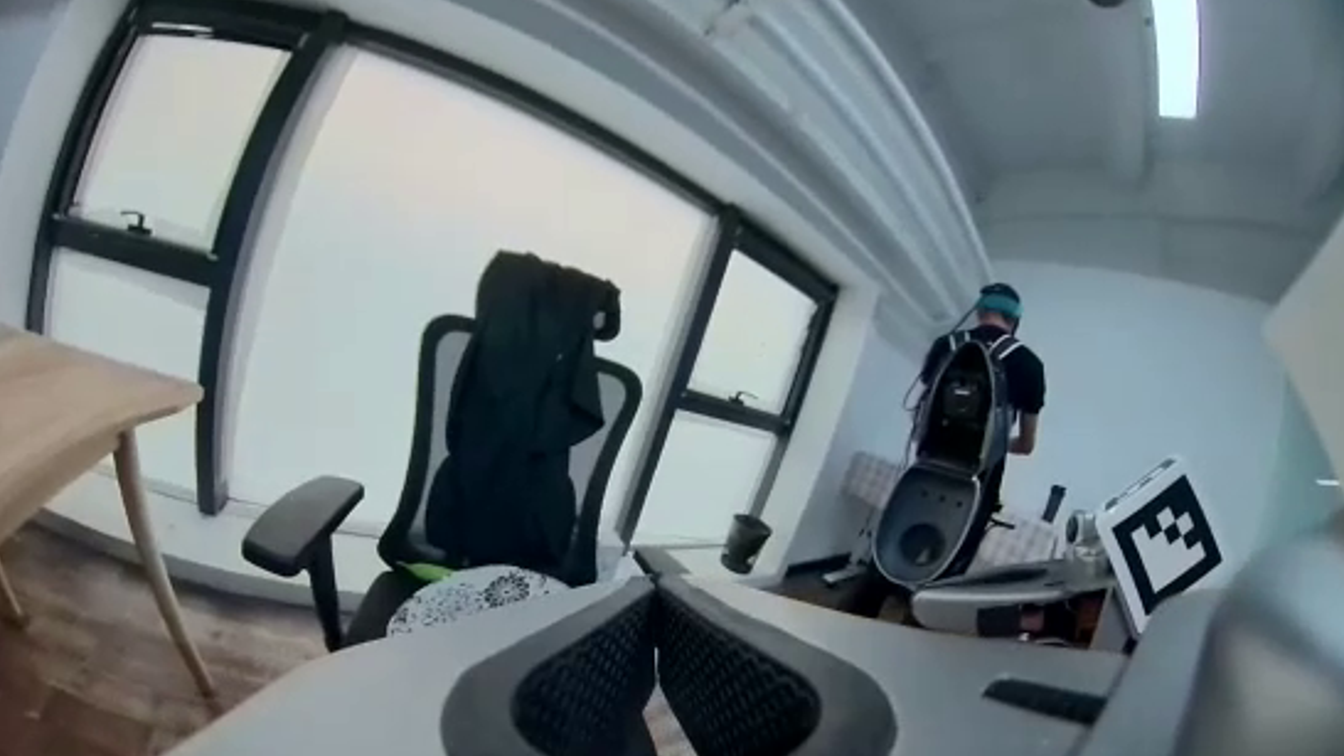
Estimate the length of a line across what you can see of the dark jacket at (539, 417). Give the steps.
True span: about 32.8 cm
Edge pixels: (451, 409), (600, 423)
Span in pixels = sqrt((600 - 451)^2 + (423 - 409)^2) = 150 px
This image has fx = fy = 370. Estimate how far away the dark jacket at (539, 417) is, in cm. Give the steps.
Depth = focal length * true span / span in pixels = 370 * 32.8 / 150 = 80.9 cm
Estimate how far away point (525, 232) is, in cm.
123.8
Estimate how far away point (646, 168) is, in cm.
133.3
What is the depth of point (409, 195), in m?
1.029
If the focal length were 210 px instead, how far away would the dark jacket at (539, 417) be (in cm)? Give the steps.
Depth = focal length * true span / span in pixels = 210 * 32.8 / 150 = 45.9 cm
